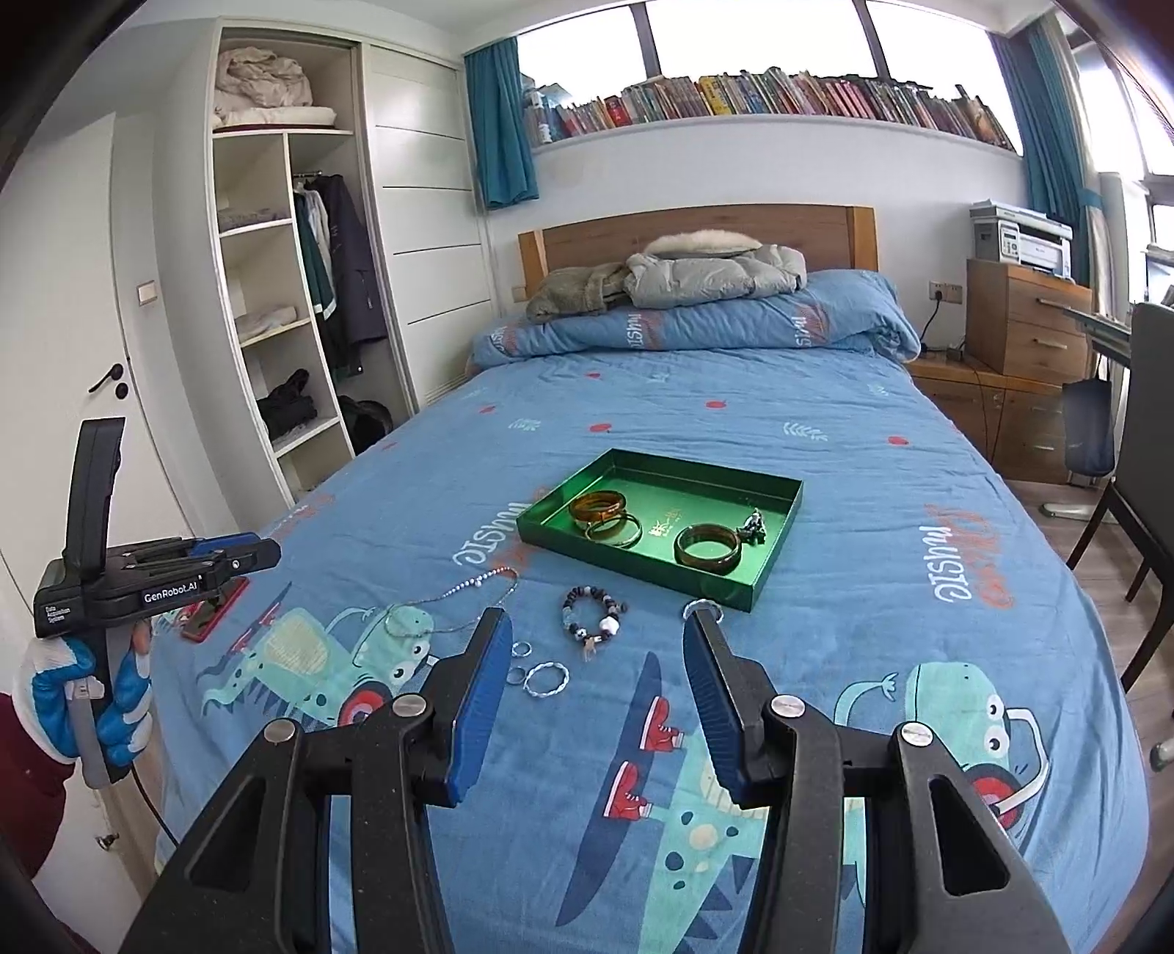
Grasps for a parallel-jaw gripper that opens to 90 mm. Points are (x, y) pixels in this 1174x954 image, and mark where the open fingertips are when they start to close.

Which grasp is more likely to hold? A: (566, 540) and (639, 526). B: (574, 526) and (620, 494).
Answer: B

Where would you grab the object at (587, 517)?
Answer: [[564, 517], [632, 503]]

